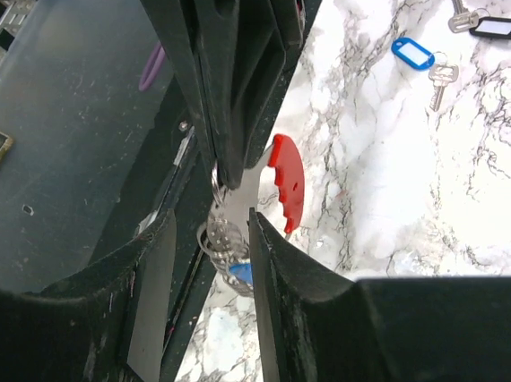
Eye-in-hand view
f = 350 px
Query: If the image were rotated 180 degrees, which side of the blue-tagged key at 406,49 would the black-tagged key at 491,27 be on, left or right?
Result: Left.
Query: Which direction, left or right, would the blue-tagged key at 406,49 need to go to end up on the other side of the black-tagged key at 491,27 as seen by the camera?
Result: Right.
